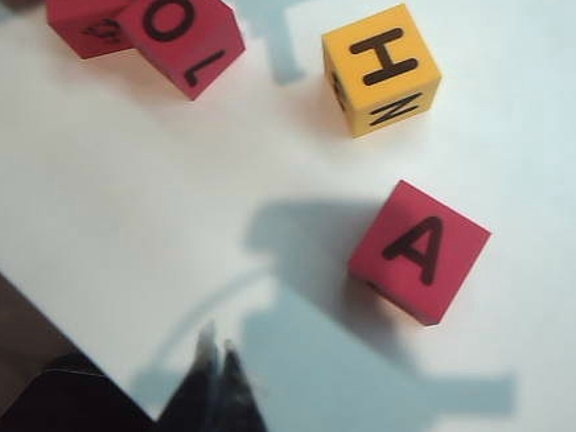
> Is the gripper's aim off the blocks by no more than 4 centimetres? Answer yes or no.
no
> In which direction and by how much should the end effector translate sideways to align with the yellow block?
6.2 centimetres right
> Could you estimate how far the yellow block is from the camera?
32.5 centimetres
